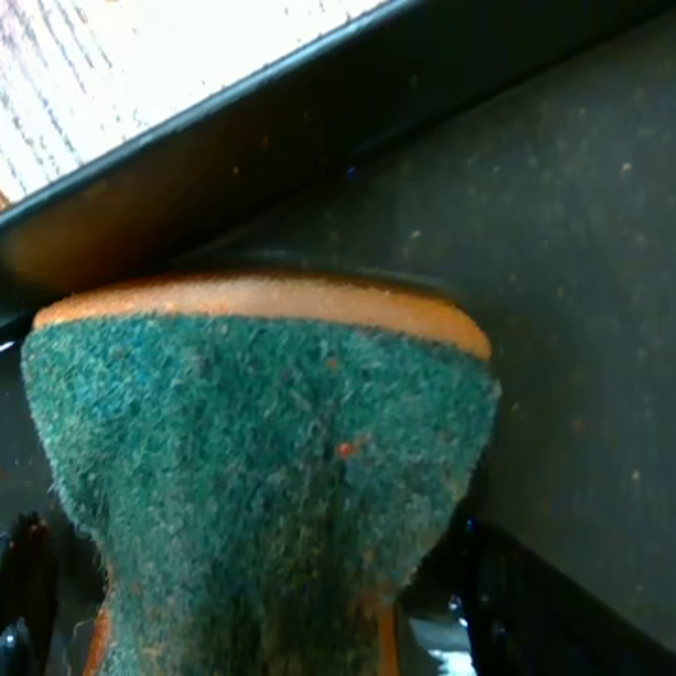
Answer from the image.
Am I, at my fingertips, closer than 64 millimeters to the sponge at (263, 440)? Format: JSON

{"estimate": true}

